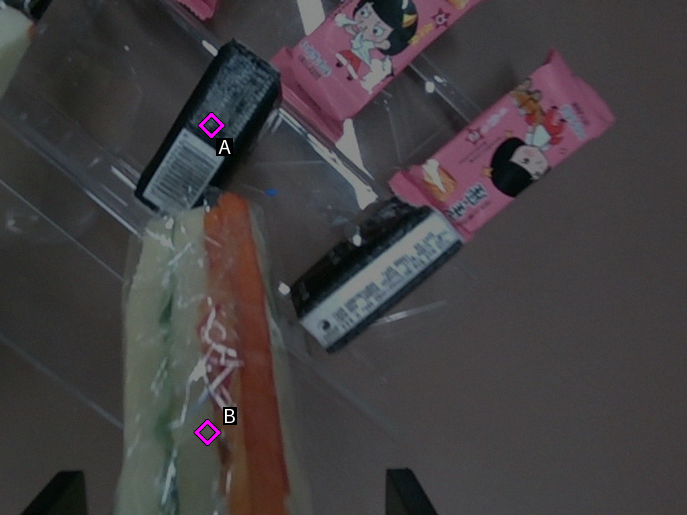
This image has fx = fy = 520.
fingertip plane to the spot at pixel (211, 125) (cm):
6.3
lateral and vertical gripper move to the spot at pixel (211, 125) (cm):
1.5 left / 11.4 up
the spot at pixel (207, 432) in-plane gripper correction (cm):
0.9 left / 1.6 up
